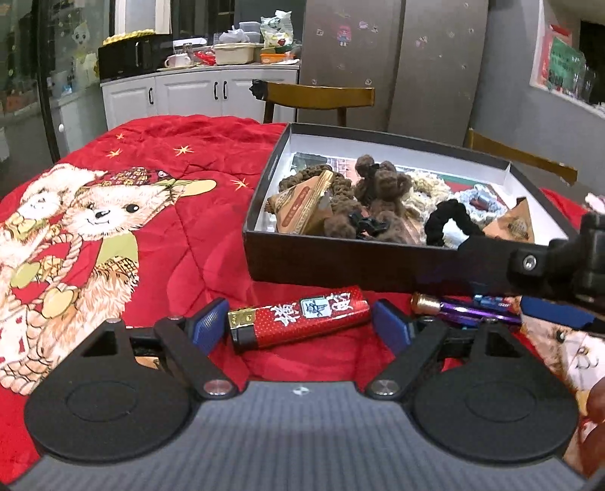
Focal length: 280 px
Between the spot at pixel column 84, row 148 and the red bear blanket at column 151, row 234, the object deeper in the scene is the spot at pixel column 84, row 148.
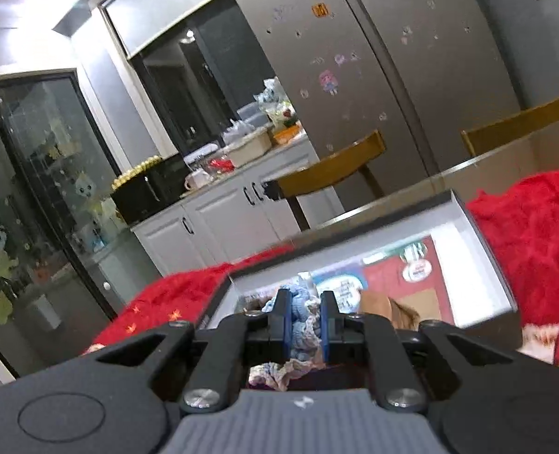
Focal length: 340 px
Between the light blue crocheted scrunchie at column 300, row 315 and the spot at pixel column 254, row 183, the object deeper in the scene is the spot at pixel column 254, row 183.
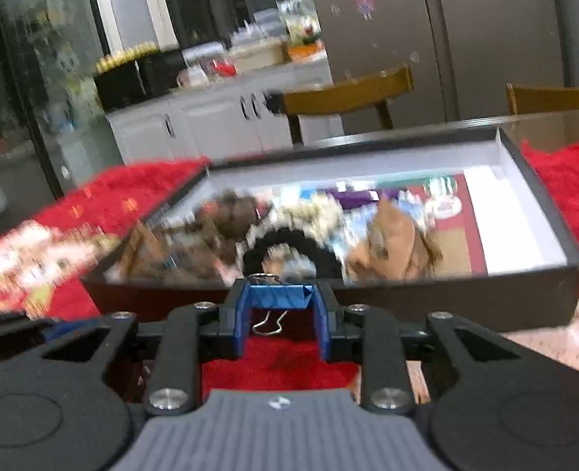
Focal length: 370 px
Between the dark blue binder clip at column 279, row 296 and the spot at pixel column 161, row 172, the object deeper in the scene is the spot at pixel column 161, row 172.
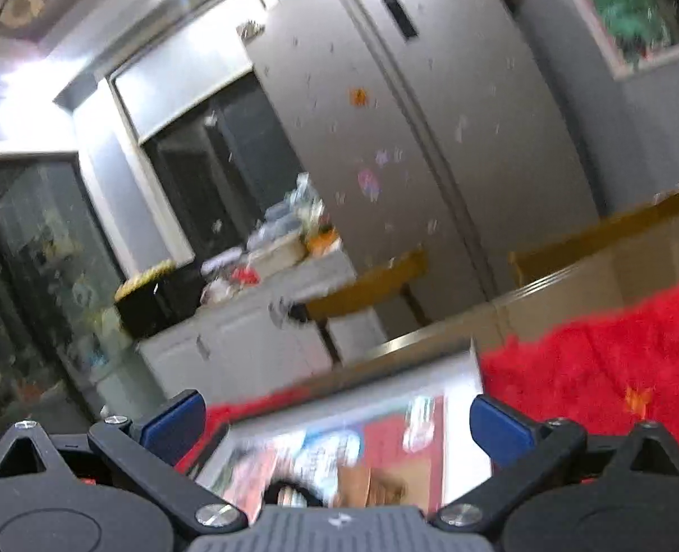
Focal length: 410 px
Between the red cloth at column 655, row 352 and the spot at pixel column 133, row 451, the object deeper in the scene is the red cloth at column 655, row 352.
